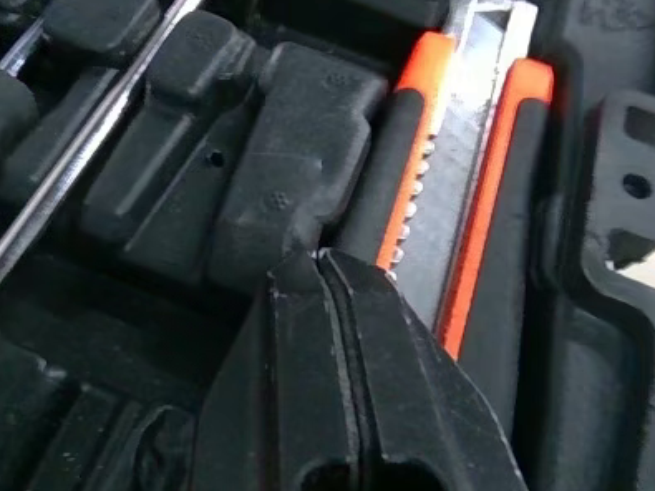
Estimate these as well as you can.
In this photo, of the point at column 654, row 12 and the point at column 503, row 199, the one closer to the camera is the point at column 503, row 199.
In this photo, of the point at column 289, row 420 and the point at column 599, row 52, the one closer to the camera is the point at column 289, row 420.
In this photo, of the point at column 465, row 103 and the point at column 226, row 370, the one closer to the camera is the point at column 226, row 370.
